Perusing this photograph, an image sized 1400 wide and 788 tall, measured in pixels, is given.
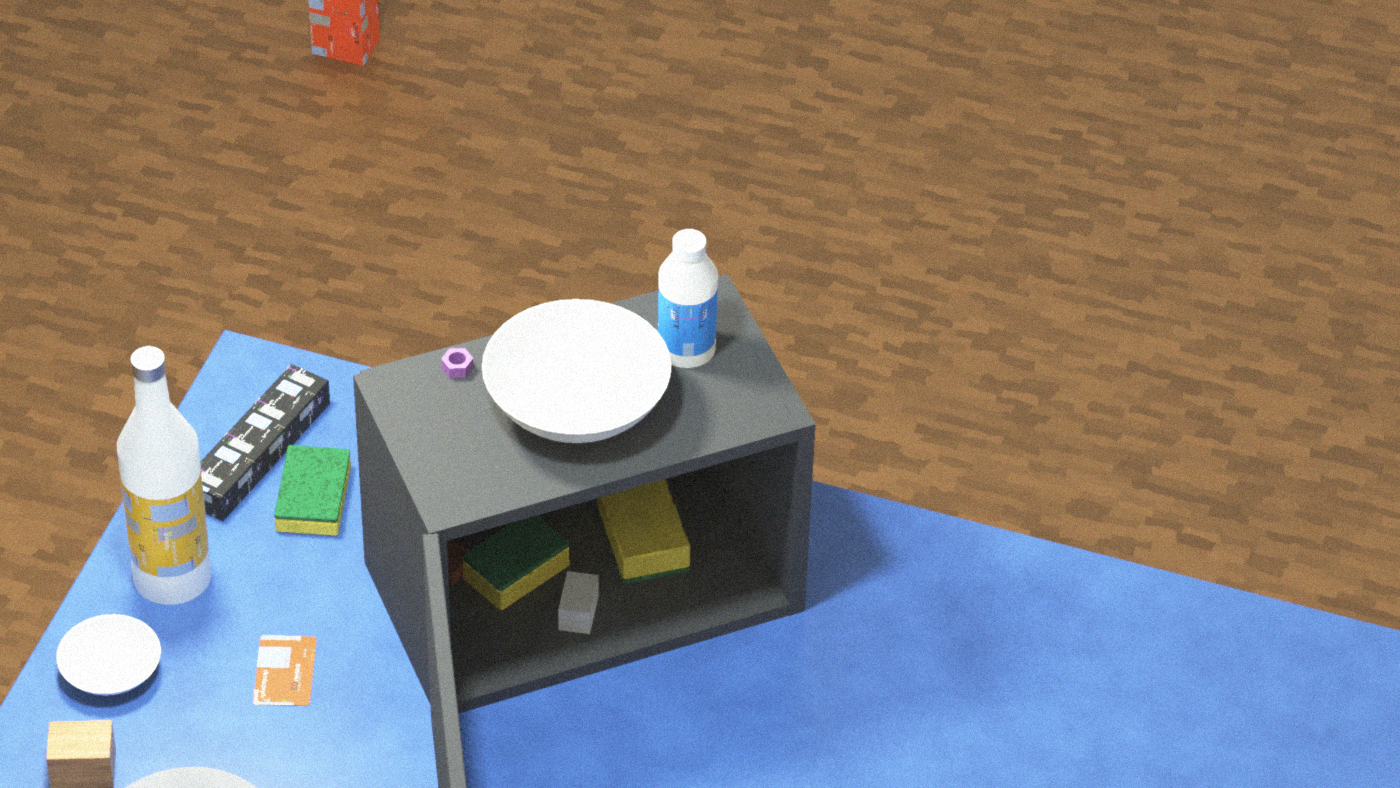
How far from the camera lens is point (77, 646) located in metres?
3.786

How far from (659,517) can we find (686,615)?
104 millimetres

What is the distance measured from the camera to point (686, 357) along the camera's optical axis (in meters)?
3.701

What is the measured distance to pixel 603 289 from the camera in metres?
5.441

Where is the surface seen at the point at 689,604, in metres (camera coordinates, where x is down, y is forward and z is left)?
(0.203, 3.833, 0.010)

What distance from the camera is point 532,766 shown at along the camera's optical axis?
146.12 inches

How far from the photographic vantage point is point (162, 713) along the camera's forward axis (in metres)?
3.747

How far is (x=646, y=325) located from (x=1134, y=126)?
2.153 m

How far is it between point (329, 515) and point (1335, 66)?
2.376 meters

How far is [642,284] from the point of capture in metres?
5.450

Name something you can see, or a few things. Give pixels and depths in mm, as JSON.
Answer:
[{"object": "nut", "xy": [454, 358], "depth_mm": 3706}, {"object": "bowl", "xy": [108, 654], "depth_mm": 3791}]

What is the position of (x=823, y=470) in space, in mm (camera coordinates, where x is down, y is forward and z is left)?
(100, 5213, -162)

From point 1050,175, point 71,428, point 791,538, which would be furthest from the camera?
point 1050,175

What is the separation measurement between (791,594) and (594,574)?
0.638ft

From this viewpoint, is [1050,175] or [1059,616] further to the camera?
[1050,175]

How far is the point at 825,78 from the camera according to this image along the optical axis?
575.5cm

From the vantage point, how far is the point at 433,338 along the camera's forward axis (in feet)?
17.615

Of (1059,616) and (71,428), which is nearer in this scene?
(1059,616)
